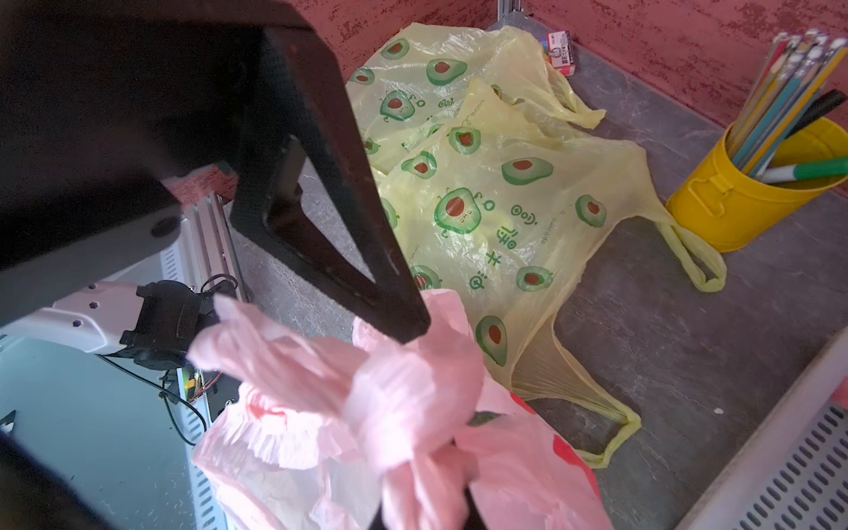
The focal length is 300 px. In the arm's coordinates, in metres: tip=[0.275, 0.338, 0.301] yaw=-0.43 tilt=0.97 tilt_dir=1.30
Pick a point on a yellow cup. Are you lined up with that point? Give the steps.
Yellow cup: pixel (722, 205)
Going straight down, the gripper lands at: (474, 431)
Gap right in the picture ≈ 0.269 m
Gap up in the picture ≈ 0.191 m
Picture right, in the arm's axes = (cos(yaw), sin(yaw)) = (cos(-0.43), sin(-0.43)) = (0.909, -0.417)
Picture up, in the arm's axes = (-sin(yaw), cos(yaw)) = (0.417, 0.909)
Move = gap right × picture right + gap up × picture up = 0.269 × (0.909, -0.417) + 0.191 × (0.417, 0.909) = (0.324, 0.061) m
Goal = tip + move = (0.275, 0.338) + (0.324, 0.061) = (0.599, 0.399) m
Length of the move = √(0.324² + 0.061²) = 0.330 m
Lined up (within 0.02 m)? 0.330 ≥ 0.02, so no
